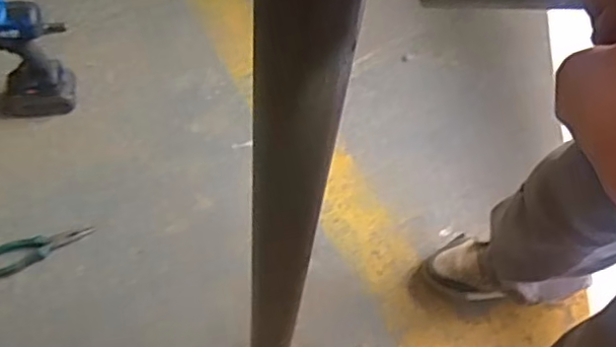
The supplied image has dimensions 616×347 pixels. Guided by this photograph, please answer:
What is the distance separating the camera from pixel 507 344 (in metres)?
1.007

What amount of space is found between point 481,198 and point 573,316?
0.888ft

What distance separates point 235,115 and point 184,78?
140 mm

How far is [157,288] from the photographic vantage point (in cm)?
100.7

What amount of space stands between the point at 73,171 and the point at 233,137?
12.17 inches

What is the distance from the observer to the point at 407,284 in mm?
1045

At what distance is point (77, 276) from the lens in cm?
100.8

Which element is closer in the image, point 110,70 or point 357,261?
point 357,261

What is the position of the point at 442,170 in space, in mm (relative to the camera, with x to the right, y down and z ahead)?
(269, -3, 1163)

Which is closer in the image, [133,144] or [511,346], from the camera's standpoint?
[511,346]

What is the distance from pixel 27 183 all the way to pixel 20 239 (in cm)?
11.2

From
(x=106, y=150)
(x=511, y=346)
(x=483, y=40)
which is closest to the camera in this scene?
(x=511, y=346)

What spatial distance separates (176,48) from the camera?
1258mm

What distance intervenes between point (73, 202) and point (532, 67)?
3.145ft

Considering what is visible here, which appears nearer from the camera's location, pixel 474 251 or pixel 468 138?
pixel 474 251

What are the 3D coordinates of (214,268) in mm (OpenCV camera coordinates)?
(-167, 171, 1028)

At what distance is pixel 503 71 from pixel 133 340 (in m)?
0.910

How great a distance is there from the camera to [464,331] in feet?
3.333

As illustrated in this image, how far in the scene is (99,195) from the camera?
1.085 metres

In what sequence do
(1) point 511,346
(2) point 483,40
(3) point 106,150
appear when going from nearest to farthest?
(1) point 511,346
(3) point 106,150
(2) point 483,40

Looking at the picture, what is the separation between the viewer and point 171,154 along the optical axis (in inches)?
44.74

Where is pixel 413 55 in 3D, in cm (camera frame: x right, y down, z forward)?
(23.1, -25.4, 128.1)

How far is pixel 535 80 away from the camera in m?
1.221
